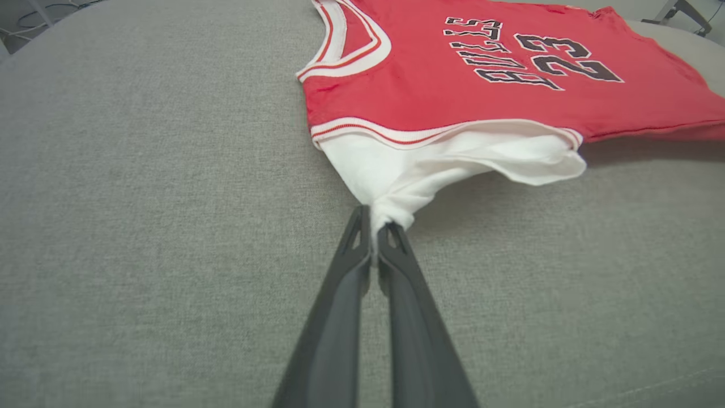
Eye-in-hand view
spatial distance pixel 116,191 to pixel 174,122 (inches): 2.4
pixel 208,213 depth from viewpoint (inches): 6.2
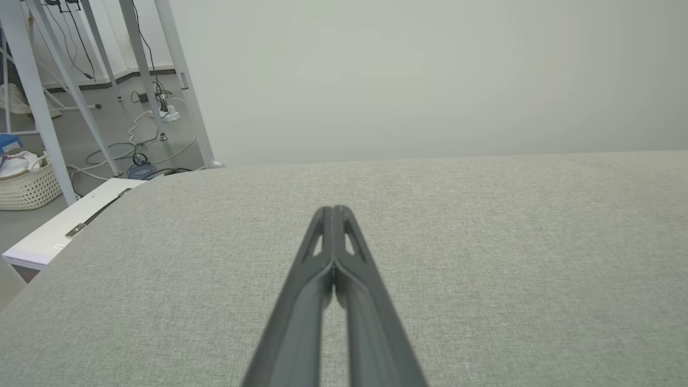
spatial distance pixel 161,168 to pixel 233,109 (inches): 33.5
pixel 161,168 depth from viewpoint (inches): 51.4
